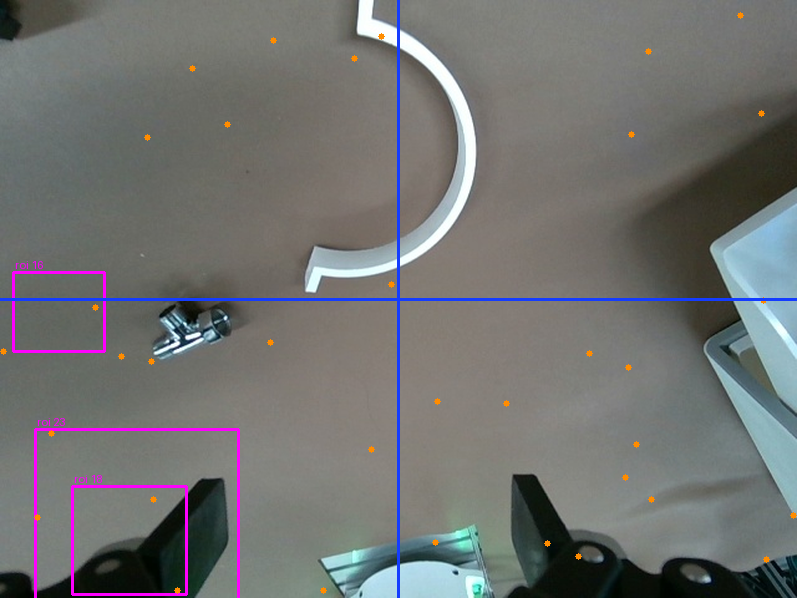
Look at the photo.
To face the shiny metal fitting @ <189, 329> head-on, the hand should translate fifteen centimetres to the left and three centimetres up.
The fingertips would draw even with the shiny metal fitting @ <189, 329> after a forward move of twenty centimetres.
